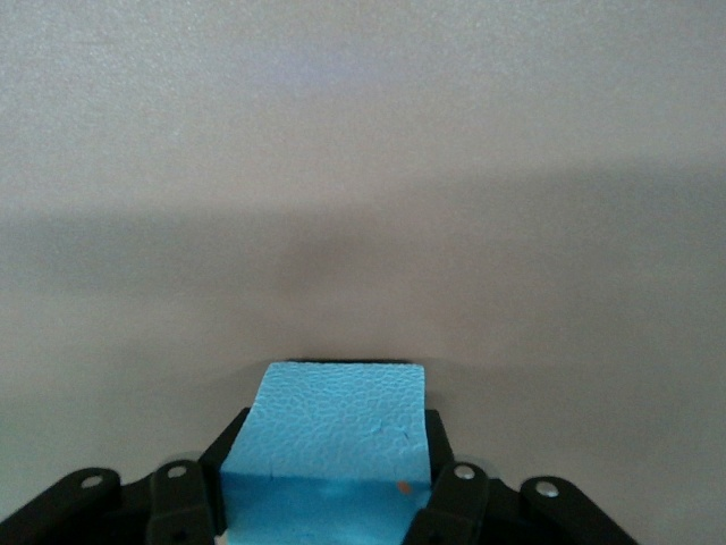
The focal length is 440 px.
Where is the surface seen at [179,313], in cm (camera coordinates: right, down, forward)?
(-7.1, 1.4, 16.7)

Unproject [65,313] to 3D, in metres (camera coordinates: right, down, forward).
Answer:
(-0.116, 0.014, 0.168)

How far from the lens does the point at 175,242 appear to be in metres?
0.158

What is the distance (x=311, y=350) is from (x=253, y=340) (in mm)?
23

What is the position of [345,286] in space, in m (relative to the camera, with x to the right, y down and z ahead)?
(-0.008, 0.003, 0.162)

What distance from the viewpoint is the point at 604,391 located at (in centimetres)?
17.4

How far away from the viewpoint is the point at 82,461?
0.193 meters

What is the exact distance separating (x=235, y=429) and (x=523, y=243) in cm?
11.5

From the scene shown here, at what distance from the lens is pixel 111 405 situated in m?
0.183

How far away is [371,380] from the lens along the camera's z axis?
5.97 inches

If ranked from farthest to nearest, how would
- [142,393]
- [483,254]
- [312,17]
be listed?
[142,393] → [483,254] → [312,17]

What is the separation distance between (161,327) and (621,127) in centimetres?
17.7

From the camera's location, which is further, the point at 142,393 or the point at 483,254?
the point at 142,393

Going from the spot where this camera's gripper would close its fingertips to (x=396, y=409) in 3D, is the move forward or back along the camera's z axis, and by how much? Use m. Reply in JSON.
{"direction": "back", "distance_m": 0.027}

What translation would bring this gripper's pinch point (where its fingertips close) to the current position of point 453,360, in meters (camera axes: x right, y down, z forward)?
(0.044, -0.030, 0.007)

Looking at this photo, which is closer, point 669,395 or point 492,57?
point 492,57

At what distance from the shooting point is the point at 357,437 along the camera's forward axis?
0.412ft

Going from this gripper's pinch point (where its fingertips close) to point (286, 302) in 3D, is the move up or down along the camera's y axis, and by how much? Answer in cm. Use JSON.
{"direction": "up", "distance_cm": 5.3}

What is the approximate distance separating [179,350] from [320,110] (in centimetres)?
10.6

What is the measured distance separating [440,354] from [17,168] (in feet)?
0.542

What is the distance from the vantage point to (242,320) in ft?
0.550

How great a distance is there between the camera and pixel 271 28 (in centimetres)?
13.4

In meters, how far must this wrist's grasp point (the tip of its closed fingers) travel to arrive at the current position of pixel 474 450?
0.061

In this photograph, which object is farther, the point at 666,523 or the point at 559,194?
the point at 666,523

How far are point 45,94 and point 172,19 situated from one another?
0.050 m

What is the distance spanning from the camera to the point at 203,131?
0.145m

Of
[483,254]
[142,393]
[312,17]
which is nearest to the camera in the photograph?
[312,17]
